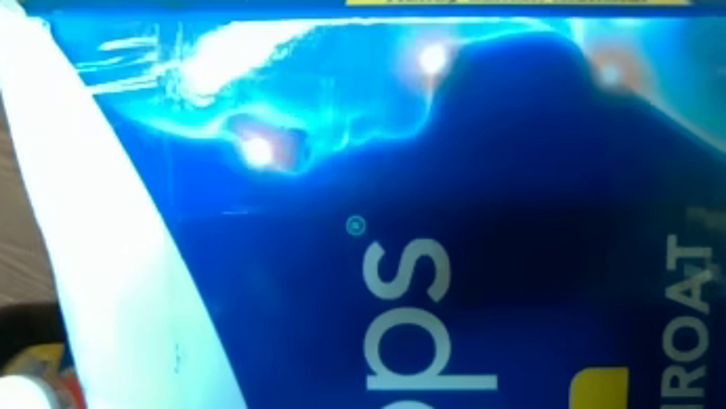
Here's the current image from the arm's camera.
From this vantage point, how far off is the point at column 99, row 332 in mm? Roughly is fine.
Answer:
About 67 mm.
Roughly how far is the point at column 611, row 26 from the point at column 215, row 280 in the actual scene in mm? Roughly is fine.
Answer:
Roughly 40 mm in a straight line.
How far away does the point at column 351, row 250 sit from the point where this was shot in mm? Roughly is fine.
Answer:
It's roughly 60 mm from the lens.
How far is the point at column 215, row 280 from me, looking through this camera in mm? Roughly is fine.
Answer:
Around 62 mm.
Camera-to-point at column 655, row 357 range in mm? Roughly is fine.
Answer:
Approximately 59 mm.
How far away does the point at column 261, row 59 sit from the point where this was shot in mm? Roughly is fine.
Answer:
56 mm from the camera.
